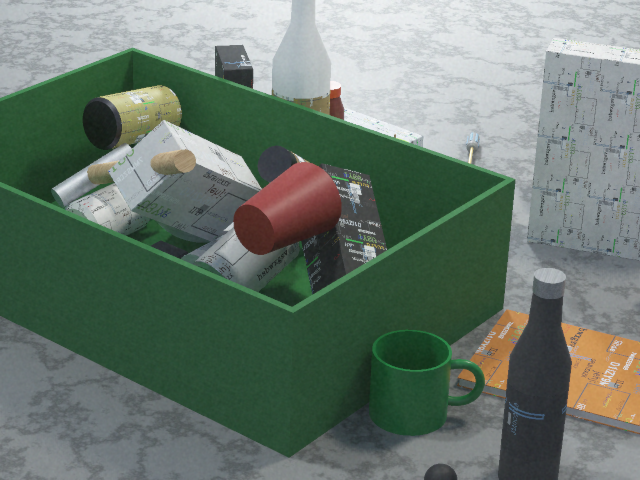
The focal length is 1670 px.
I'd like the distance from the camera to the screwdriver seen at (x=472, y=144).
Approximately 7.7ft.
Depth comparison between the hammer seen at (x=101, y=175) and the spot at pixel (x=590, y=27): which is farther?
The spot at pixel (x=590, y=27).
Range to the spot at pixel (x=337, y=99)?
Approximately 7.4ft.
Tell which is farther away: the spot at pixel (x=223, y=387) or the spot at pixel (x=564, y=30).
The spot at pixel (x=564, y=30).
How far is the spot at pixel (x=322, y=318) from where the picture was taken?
Approximately 5.4ft.
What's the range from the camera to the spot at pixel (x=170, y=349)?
Approximately 5.7ft.
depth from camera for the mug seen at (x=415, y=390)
Approximately 5.6ft.
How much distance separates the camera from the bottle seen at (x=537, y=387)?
Approximately 5.2ft.
